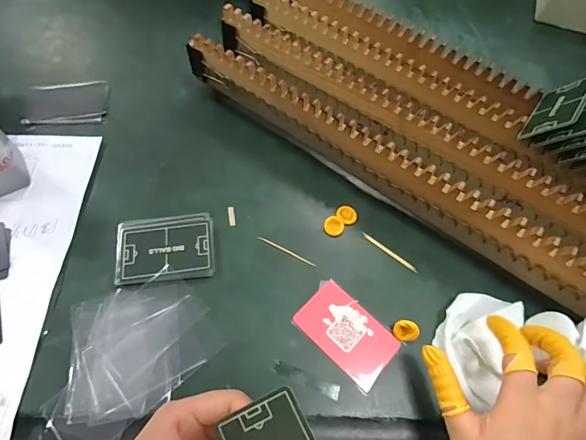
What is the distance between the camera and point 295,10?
1.429 ft

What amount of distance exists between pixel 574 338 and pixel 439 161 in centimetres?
19.0

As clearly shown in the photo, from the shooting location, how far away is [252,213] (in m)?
0.386

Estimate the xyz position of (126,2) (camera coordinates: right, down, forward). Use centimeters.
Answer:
(-24.5, -31.9, 54.9)

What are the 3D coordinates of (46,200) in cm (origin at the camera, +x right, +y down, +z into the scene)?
(-24.9, -2.0, 37.9)

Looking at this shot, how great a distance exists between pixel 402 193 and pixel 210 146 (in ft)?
0.709

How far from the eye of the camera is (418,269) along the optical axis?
1.203 ft

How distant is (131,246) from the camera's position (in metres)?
0.352

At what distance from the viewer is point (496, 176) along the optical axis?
352 millimetres

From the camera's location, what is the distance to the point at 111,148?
16.28 inches

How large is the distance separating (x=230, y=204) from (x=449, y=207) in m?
0.214

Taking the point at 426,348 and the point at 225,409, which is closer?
the point at 225,409

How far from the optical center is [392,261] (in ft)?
1.212

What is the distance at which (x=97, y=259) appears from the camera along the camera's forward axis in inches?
13.83

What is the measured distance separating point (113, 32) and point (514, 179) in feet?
1.733

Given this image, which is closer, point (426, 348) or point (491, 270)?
point (426, 348)

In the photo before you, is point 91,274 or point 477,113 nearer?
point 91,274

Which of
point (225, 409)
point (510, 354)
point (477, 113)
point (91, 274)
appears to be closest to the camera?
point (225, 409)

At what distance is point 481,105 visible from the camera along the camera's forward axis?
1.244ft

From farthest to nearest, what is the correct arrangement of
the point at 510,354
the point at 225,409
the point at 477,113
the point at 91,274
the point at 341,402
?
1. the point at 477,113
2. the point at 91,274
3. the point at 341,402
4. the point at 510,354
5. the point at 225,409

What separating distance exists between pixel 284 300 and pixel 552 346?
213 millimetres

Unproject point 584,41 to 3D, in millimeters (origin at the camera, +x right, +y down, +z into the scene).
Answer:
(420, -257, 538)

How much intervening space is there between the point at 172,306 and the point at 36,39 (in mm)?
409
